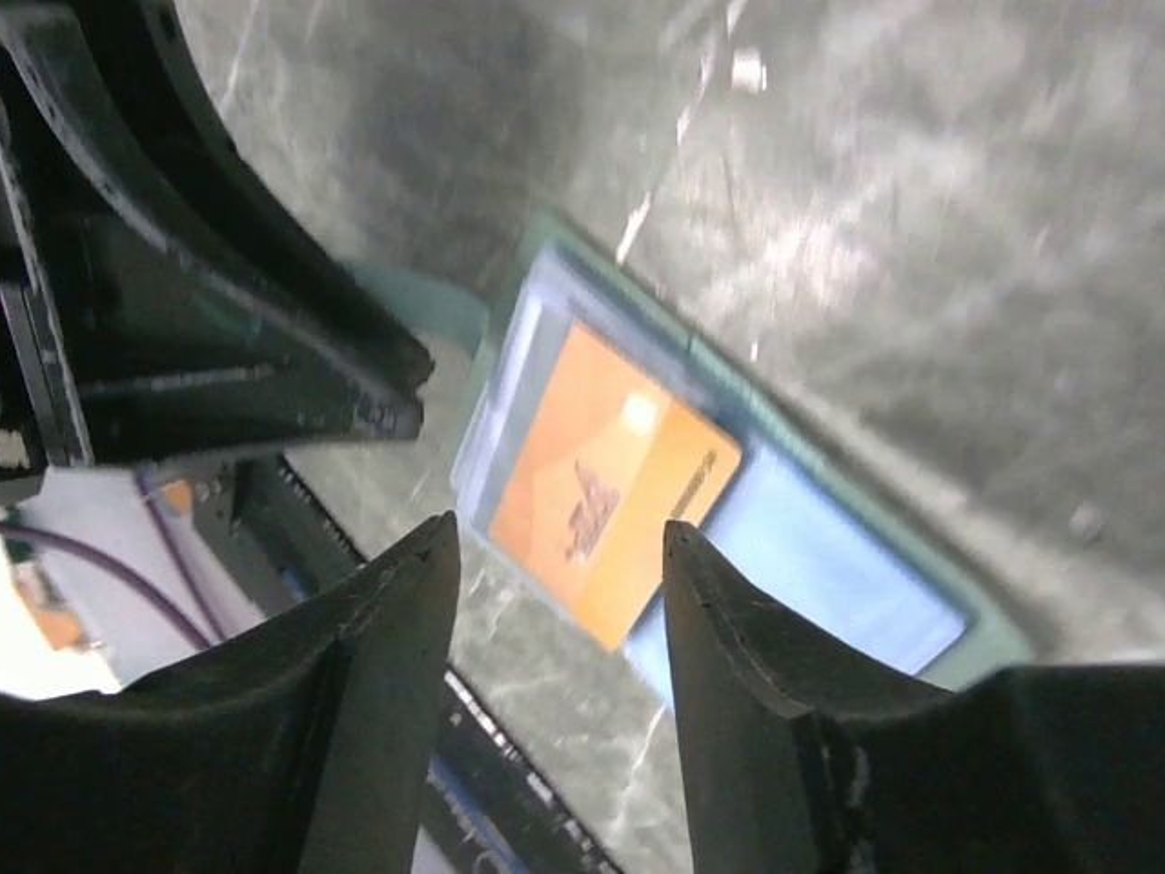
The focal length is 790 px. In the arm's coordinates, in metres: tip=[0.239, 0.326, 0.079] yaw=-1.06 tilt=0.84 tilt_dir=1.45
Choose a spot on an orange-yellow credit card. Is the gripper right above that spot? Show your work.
Orange-yellow credit card: at (628, 463)
Spot straight below the gripper: (716, 445)
Gap right in the picture ≈ -0.025 m
Gap up in the picture ≈ -0.011 m
Picture right, in the arm's axes = (cos(yaw), sin(yaw)) = (cos(-1.06), sin(-1.06)) = (0.489, -0.872)
Picture up, in the arm's axes = (-sin(yaw), cos(yaw)) = (0.872, 0.489)
Move = gap right × picture right + gap up × picture up = -0.025 × (0.489, -0.872) + (-0.011) × (0.872, 0.489) = (-0.022, 0.016) m
Goal = tip + move = (0.239, 0.326) + (-0.022, 0.016) = (0.217, 0.342) m
Length of the move = √((-0.022)² + 0.016²) = 0.027 m
Lined up (within 0.02 m)? 0.027 ≥ 0.02, so no
